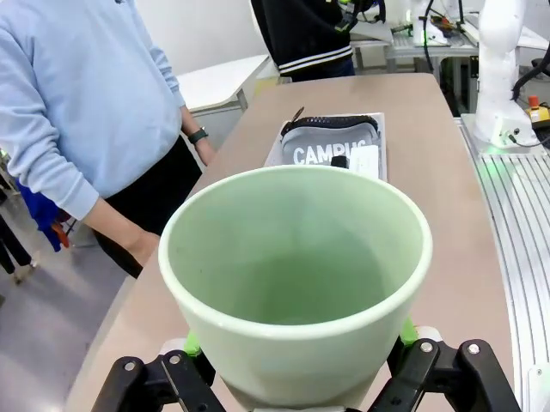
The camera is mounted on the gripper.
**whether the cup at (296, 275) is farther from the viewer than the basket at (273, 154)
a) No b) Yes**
a)

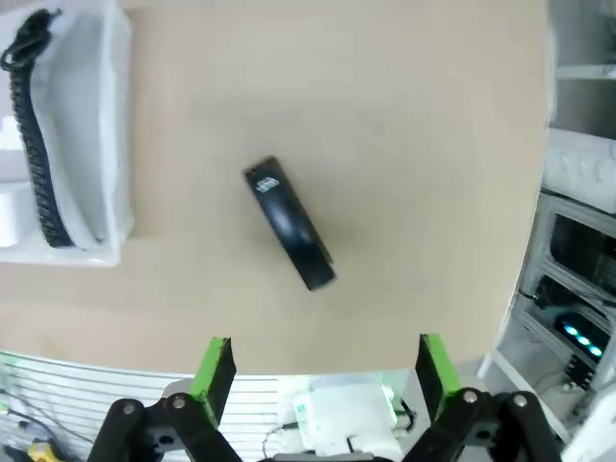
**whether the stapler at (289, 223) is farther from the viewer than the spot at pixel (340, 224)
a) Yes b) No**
b)

